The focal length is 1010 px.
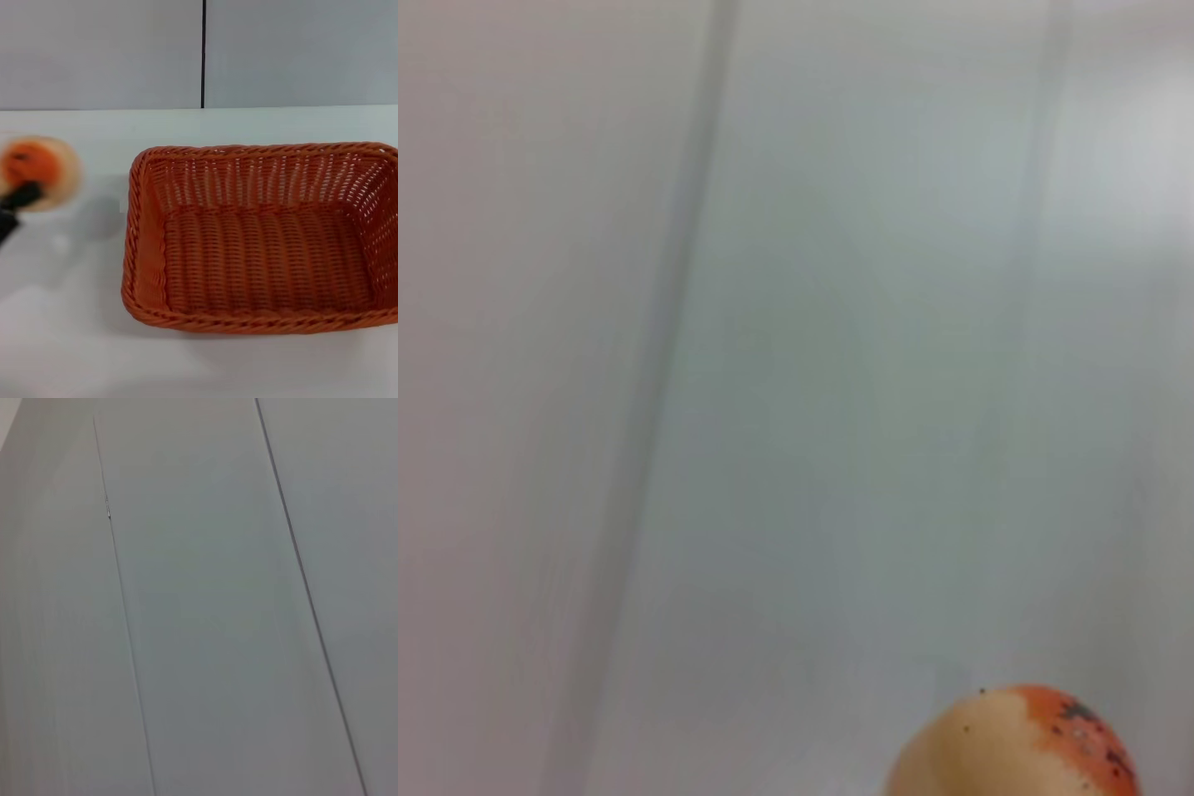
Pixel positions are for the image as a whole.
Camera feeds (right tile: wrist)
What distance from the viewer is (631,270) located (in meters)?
0.326

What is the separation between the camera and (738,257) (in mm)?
368

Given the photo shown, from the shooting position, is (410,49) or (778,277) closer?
(410,49)

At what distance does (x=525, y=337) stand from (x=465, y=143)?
2.22 inches

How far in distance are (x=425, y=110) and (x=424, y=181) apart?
0.059ft

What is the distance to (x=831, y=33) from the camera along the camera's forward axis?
0.398 metres

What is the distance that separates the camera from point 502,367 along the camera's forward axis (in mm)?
289

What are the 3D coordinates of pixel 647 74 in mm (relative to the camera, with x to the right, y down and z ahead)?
(-47, -102, 322)

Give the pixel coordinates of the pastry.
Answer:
(1019, 749)

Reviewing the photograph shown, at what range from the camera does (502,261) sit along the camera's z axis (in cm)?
28.4

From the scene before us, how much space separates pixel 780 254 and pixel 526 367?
126 millimetres

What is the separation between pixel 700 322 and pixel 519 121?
0.097m

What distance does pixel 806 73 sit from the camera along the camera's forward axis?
0.388 m

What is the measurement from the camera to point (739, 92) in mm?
358

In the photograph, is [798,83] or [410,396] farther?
[798,83]

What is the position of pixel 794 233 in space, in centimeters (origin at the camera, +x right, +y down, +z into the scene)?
(0.0, -6.4, 39.3)

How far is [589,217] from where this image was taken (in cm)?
30.9
